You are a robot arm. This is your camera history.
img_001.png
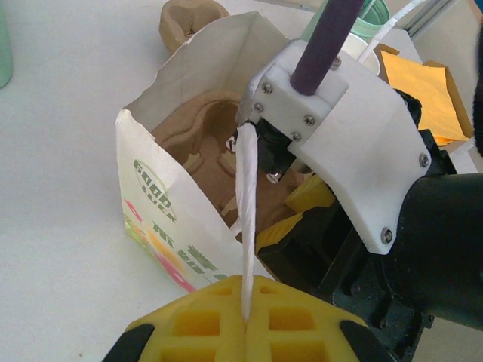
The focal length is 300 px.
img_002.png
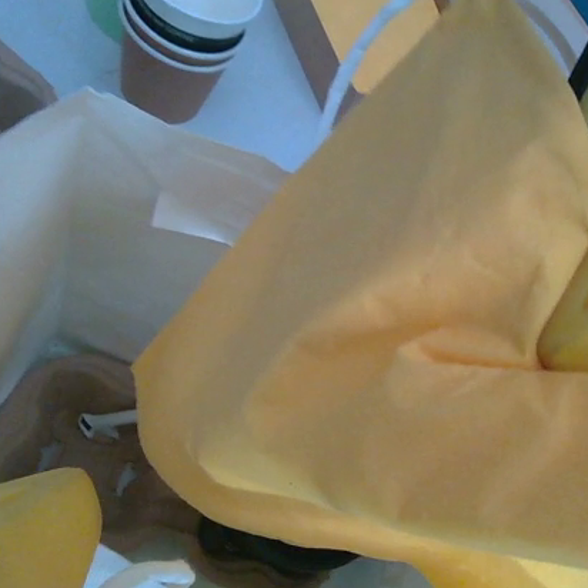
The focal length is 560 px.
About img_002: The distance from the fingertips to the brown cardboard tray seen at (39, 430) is 29.5 centimetres.
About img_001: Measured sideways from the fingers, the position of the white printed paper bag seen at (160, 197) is 4.3 centimetres left.
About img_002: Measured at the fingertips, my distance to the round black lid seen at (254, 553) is 22.6 centimetres.
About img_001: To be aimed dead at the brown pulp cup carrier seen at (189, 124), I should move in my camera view up.
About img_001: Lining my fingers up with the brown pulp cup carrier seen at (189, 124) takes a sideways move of 3.7 centimetres left.
